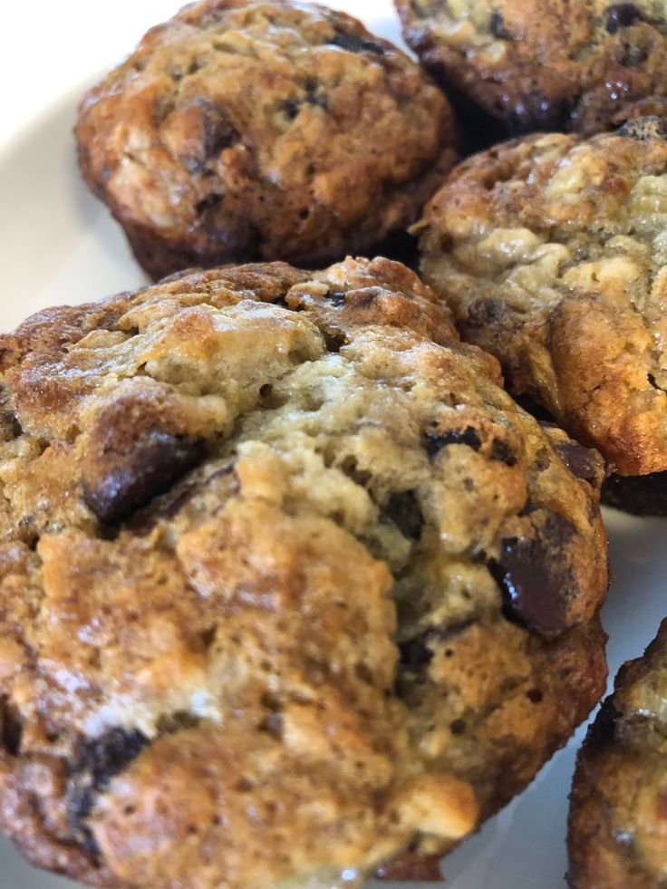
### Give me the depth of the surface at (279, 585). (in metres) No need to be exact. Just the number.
0.14

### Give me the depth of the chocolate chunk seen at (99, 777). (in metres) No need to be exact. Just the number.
0.14

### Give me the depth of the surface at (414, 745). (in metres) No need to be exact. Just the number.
0.14

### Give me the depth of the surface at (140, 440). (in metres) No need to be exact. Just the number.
0.16

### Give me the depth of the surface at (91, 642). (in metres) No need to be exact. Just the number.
0.14

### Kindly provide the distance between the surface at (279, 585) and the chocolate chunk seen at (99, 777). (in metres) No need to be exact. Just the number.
0.03

